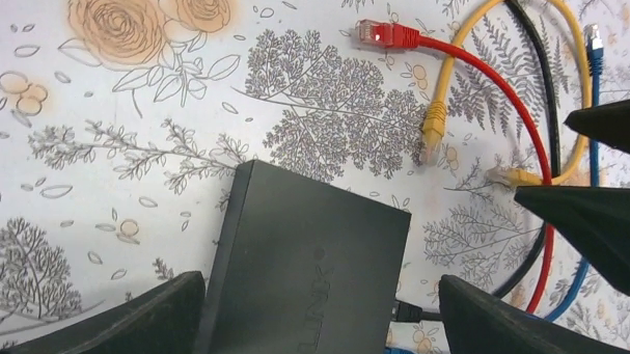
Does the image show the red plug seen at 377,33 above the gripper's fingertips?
Yes.
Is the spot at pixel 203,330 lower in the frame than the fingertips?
Yes.
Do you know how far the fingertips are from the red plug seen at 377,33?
16.5 centimeters.
